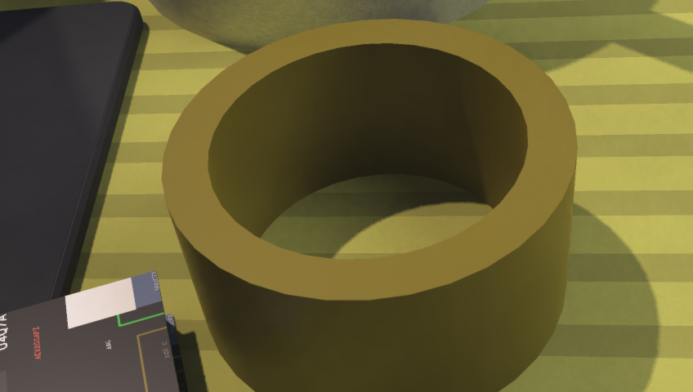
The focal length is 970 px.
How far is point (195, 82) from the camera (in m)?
0.33
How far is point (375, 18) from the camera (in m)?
0.33
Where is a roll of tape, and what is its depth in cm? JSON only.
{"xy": [367, 126], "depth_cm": 27.8}
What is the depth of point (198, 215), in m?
0.22
